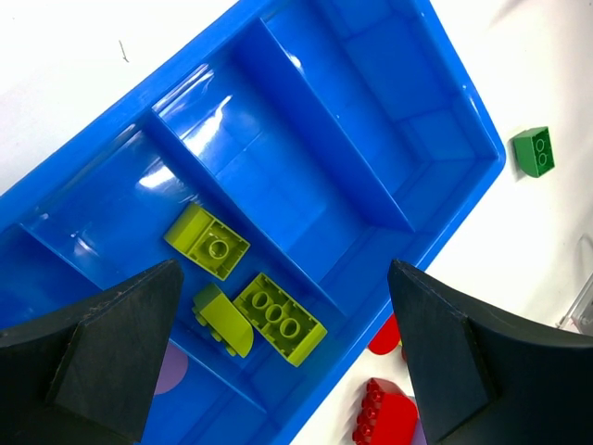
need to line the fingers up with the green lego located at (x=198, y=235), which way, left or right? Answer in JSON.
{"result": "left"}
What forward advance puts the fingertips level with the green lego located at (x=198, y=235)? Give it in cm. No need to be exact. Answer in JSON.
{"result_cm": 7}
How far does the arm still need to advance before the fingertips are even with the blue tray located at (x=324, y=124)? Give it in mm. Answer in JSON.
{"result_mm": 125}
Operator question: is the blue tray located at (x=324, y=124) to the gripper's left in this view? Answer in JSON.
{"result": false}
